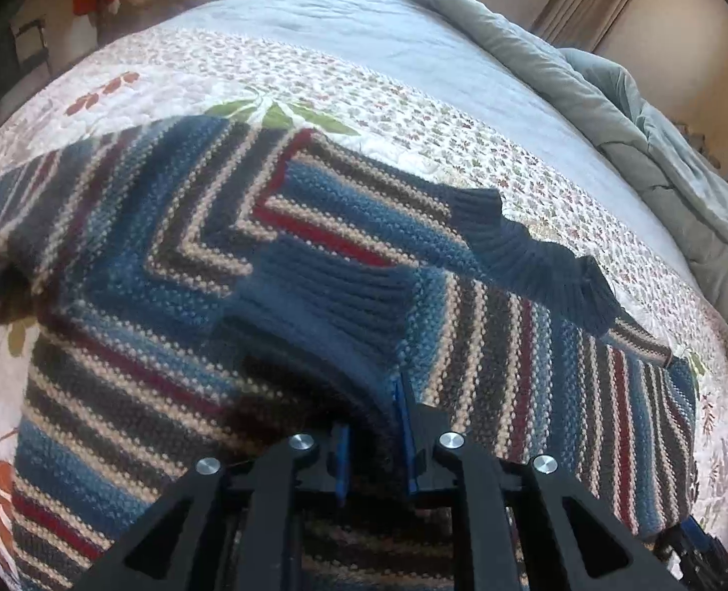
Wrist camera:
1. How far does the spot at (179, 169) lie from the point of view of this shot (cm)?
14.8 centimetres.
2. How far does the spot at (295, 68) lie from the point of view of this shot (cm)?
28.0 centimetres.
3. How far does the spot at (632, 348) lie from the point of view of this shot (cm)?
19.4 centimetres.
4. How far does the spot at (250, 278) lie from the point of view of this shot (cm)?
13.6 centimetres.
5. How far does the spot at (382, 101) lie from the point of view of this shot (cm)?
28.9 centimetres.
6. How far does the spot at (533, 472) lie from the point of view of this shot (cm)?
6.5 centimetres.
